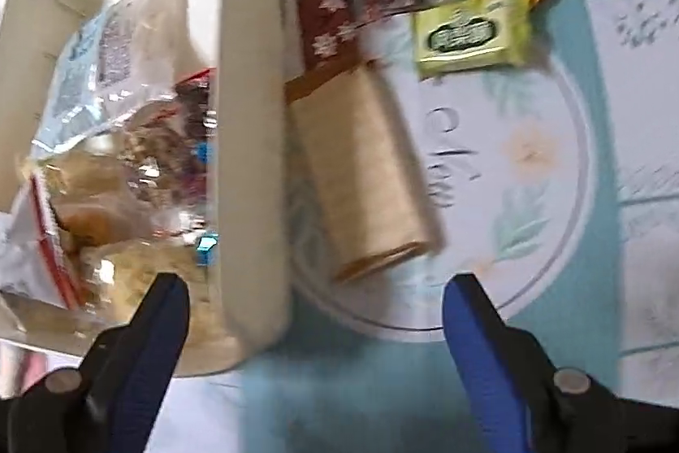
(1) Locate a white bin and estimate the distance from the camera (meters). If it isn't there, say 'skip'.
Solution: <252, 46>, 0.282m
(2) distance camera the green packet
(Unit: meters)
If it isn't there, say 'skip'.
Solution: 0.261
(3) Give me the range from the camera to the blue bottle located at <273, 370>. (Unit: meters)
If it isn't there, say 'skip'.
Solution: skip
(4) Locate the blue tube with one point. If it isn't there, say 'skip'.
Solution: skip
